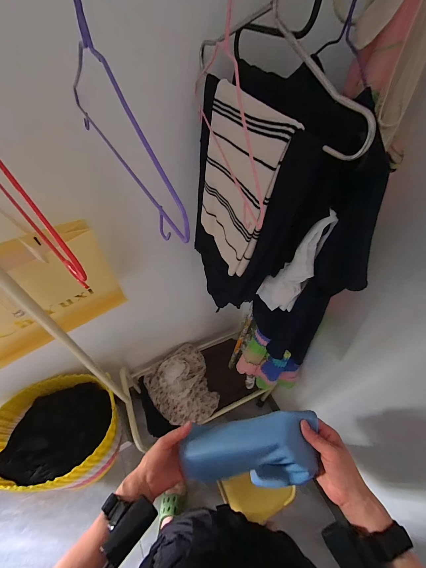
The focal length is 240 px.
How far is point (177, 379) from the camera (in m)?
1.112
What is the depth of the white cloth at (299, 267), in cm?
48.1
